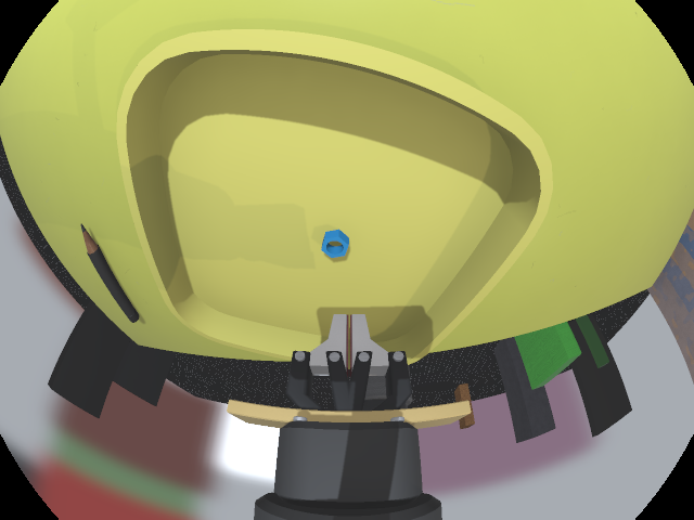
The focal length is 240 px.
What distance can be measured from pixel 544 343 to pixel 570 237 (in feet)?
4.710

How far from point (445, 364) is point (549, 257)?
97.16 inches

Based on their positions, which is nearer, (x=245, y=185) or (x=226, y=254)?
(x=245, y=185)

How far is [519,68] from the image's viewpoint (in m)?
0.063

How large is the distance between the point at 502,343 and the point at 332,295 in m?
2.331

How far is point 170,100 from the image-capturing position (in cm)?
7.4

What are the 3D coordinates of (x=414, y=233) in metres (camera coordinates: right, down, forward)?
(0.036, -0.014, 0.124)

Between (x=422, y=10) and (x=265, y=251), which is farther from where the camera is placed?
(x=265, y=251)

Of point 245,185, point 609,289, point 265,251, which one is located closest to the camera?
point 245,185

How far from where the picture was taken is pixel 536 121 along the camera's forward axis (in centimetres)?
7.8

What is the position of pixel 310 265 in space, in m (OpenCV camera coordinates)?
(-0.022, 0.004, 0.142)

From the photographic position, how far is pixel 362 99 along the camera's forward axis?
0.266 ft

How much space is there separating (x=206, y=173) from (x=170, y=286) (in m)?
0.085

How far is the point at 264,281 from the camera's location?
15.3cm

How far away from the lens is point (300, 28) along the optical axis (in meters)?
0.062

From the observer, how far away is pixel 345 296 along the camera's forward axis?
16.0 centimetres

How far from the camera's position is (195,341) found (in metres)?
0.236

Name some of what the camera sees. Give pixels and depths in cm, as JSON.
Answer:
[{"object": "tray", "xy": [311, 169], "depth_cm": 10.2}, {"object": "nut", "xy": [335, 249], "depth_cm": 12.9}, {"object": "marker", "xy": [108, 276], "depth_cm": 15.3}]
